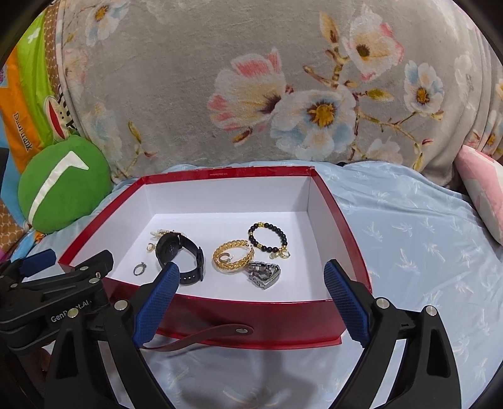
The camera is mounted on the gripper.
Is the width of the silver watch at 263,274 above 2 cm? yep
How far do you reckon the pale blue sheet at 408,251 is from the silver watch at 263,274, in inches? around 9.7 in
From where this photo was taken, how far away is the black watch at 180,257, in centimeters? around 27.1 cm
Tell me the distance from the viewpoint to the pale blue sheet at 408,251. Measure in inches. around 9.6 in
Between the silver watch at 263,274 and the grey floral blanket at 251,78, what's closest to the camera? the silver watch
